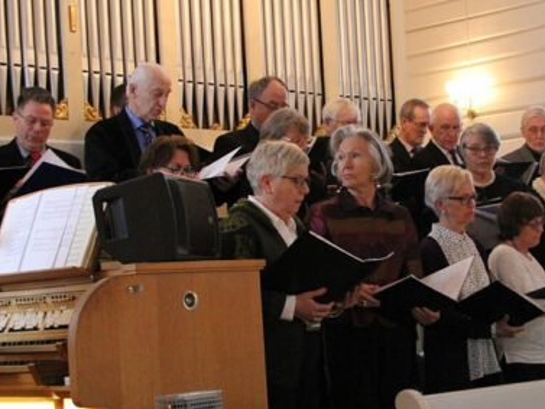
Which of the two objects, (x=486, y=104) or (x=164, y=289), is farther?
(x=486, y=104)

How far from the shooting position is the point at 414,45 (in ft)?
34.9

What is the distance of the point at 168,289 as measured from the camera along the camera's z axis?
3.10 meters

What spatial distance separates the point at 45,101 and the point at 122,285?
199 cm

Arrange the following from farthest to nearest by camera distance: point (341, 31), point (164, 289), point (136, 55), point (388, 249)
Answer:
point (341, 31)
point (136, 55)
point (388, 249)
point (164, 289)

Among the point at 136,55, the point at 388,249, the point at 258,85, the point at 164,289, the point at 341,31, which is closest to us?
the point at 164,289

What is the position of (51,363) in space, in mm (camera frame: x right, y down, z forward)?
(-613, 442, 3263)

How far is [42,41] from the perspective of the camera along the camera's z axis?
19.9 feet

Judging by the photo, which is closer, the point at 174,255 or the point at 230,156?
the point at 174,255

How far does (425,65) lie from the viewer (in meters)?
10.5

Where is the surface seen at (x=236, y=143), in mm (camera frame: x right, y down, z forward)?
(-161, -271, 5260)

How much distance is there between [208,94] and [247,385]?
373cm

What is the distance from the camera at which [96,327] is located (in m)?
3.00

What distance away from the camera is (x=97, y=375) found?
2981 millimetres

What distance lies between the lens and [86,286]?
3.31m

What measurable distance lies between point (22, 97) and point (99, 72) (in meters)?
1.34

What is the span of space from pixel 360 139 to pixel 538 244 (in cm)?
96

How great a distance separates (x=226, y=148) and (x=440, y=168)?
1249 millimetres

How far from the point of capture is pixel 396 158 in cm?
596

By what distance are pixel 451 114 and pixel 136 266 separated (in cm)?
301

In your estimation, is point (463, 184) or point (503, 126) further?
point (503, 126)

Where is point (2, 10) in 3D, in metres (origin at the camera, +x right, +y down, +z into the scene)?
(-1.33, -0.95, 5.90)

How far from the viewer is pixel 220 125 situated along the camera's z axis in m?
6.75
